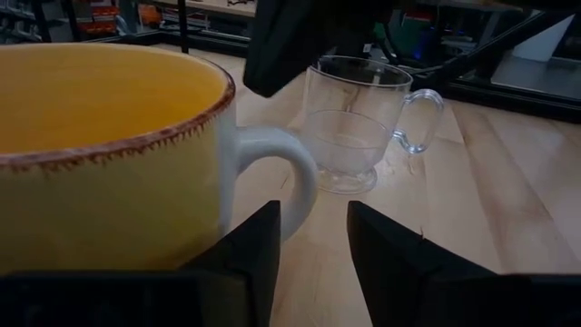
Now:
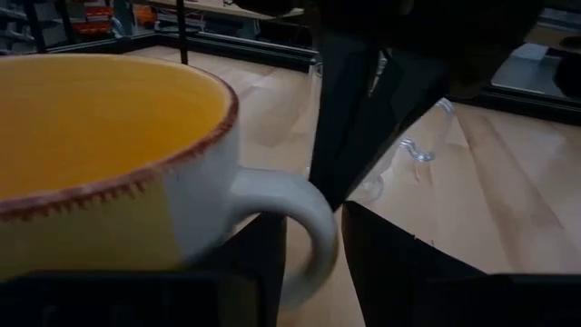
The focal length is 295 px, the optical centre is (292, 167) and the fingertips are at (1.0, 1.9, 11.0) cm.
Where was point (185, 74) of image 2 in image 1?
[183, 61]
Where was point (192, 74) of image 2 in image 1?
[189, 61]
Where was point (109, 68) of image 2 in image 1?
[110, 56]
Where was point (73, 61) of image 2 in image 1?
[73, 49]
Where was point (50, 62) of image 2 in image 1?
[51, 50]
